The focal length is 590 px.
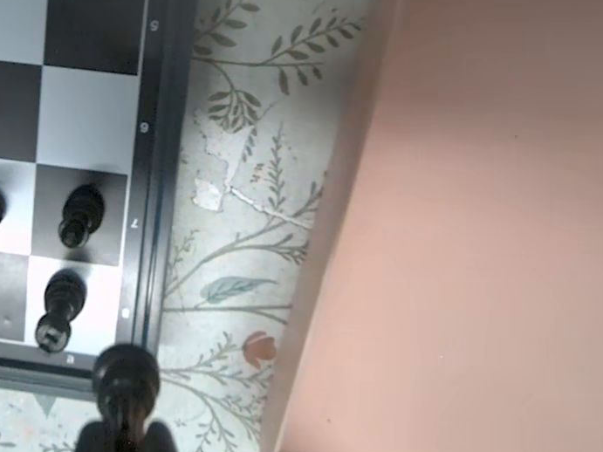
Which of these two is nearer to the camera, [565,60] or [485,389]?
[565,60]

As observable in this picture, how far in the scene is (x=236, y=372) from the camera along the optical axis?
0.699ft

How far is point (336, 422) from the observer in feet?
0.733

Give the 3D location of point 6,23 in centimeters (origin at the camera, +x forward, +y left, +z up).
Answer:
(14.4, 8.1, 5.2)

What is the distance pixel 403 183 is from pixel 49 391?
12.6 centimetres

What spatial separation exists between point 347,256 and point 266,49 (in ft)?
0.223

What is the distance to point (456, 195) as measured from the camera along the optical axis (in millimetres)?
205

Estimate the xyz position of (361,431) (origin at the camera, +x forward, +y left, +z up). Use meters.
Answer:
(0.226, -0.016, -0.063)

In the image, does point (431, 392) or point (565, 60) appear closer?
point (565, 60)

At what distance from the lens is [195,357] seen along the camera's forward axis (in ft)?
0.684

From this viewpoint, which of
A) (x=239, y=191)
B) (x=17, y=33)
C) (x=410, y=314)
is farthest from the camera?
(x=410, y=314)

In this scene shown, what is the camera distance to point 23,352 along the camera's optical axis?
0.575ft

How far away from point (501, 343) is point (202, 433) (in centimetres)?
10.2

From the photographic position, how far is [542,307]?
0.728 feet

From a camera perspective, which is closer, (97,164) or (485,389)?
(97,164)

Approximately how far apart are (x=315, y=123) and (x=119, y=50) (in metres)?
0.067

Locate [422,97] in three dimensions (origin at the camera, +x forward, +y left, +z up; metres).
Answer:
(0.193, -0.035, 0.038)

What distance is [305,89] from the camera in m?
0.188

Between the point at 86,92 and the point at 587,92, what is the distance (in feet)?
0.489

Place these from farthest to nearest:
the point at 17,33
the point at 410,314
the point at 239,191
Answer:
the point at 410,314
the point at 239,191
the point at 17,33

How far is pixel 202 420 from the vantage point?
216 mm

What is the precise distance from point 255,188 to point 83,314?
6.6cm

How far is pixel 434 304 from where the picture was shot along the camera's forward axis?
0.215 meters
